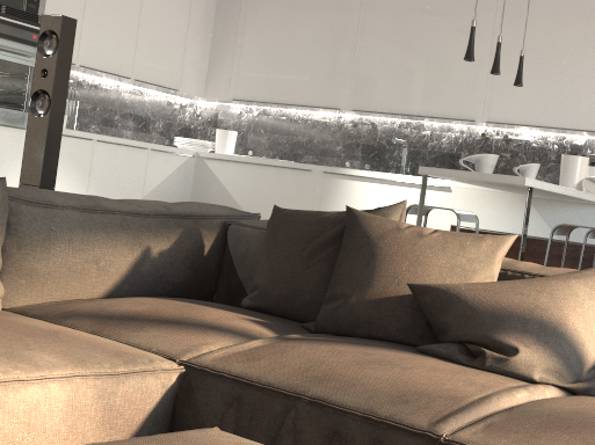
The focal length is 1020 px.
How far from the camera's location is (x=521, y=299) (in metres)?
2.37

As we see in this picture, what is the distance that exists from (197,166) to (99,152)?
1.16 metres

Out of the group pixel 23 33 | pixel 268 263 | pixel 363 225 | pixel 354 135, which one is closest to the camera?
pixel 363 225

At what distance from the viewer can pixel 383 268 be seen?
2.63 meters

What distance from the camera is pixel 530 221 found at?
6.94 meters

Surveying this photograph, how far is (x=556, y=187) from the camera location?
541 centimetres

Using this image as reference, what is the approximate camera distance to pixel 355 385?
2.08 metres

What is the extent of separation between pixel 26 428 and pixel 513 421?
0.90 meters

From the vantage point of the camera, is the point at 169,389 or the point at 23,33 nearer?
the point at 169,389

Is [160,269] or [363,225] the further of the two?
[160,269]

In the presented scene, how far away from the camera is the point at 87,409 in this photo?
2.04 m

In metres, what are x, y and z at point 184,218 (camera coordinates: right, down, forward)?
(-0.35, -0.01, 3.24)

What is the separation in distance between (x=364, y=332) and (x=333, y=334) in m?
0.10

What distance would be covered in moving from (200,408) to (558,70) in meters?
5.66

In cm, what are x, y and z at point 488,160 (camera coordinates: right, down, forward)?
(107, -35, 565)

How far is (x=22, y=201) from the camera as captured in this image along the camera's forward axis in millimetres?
2783

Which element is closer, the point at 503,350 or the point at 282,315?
the point at 503,350

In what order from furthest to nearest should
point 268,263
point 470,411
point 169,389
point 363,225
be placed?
point 268,263 > point 363,225 > point 169,389 > point 470,411

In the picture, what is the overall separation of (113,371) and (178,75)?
257 inches

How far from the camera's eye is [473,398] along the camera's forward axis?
203cm

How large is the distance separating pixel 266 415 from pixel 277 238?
0.98 meters

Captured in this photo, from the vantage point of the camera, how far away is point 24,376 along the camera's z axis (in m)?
1.94

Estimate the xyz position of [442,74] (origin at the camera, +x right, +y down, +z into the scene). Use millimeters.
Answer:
(1105, -1125, 7684)
